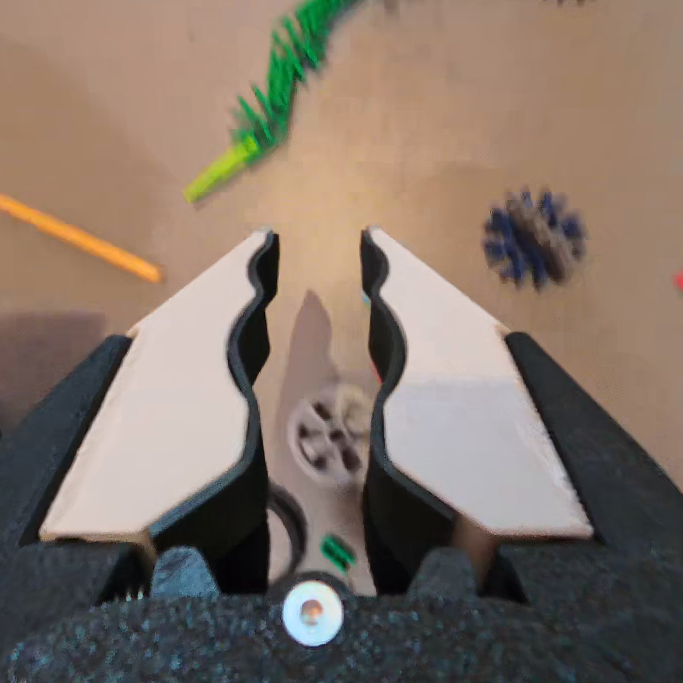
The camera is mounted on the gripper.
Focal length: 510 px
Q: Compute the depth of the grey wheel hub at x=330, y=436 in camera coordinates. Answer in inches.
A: 8.1 in
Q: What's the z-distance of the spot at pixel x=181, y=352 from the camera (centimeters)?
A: 9.0 cm
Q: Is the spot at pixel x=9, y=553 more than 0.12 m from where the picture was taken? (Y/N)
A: N
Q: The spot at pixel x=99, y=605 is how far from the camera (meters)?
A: 0.058 m
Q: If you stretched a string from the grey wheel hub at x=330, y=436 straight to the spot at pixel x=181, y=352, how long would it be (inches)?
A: 4.9 in
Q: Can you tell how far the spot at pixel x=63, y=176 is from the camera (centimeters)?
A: 21.6 cm
